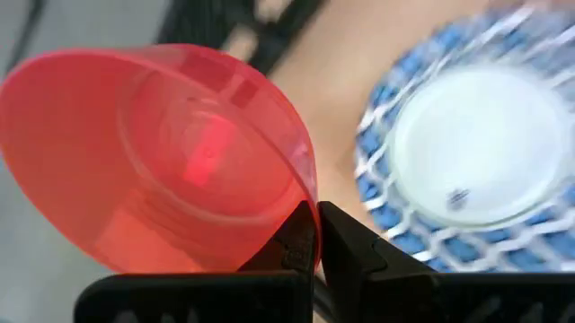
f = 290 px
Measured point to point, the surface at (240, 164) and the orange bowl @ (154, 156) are 4.3 cm apart.
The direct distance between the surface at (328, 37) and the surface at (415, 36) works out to 6.6 cm.
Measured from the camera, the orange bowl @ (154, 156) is 14.1 cm away.
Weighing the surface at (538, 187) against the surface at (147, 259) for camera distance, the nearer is the surface at (147, 259).
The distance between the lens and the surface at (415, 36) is 21.8 cm.
